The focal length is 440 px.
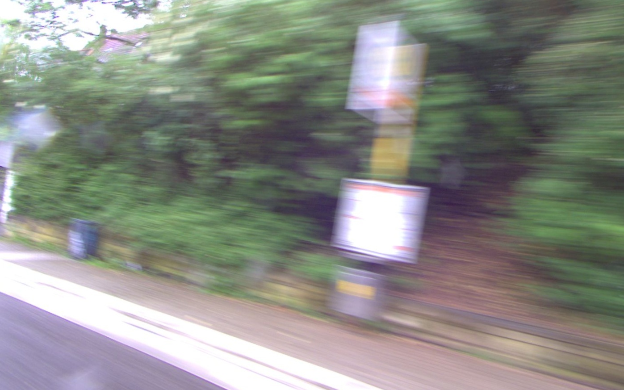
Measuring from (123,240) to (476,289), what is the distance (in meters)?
6.90

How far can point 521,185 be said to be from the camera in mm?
7463

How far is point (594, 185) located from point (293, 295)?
4.33 metres

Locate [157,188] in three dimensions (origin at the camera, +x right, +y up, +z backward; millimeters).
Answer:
(-3115, 110, -9378)

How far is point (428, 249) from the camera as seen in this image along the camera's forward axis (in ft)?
21.6

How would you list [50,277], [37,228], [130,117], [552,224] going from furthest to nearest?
[37,228] → [130,117] → [50,277] → [552,224]

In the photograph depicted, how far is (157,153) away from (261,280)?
3436 millimetres

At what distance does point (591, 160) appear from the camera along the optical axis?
540 cm

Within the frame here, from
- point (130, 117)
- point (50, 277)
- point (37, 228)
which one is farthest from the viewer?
point (37, 228)

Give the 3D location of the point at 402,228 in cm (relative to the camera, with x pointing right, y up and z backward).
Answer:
(111, -40, -532)

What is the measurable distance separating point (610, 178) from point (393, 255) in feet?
11.3

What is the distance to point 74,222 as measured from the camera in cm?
1062

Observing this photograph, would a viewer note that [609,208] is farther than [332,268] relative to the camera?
No

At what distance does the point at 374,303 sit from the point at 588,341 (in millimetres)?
2373

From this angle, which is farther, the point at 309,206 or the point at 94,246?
the point at 94,246

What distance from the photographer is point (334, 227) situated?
7.49 meters

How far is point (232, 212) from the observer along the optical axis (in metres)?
8.01

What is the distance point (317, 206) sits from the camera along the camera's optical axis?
8.24m

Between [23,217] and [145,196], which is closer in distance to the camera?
[145,196]

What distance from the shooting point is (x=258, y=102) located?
20.2 ft

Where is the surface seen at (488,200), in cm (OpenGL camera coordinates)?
(296, -9, -714)

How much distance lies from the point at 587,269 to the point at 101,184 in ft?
31.1

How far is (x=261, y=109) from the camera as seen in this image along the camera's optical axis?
21.0ft
